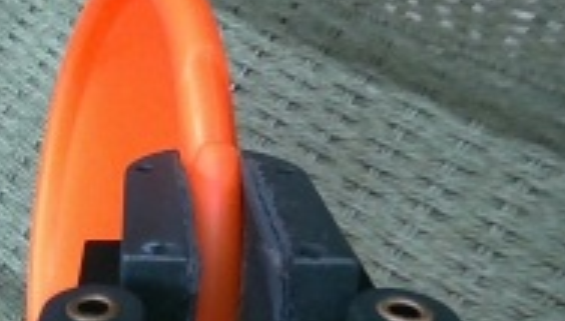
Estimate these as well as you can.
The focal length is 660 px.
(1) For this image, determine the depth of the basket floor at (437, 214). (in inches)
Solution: 11.3 inches
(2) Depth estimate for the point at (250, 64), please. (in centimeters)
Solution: 32.0 centimeters
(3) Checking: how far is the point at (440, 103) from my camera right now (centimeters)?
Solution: 30.3 centimeters
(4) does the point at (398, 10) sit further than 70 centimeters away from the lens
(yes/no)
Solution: no
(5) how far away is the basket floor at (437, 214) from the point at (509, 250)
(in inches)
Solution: 1.1 inches
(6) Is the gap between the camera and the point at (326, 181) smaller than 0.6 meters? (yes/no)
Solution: yes
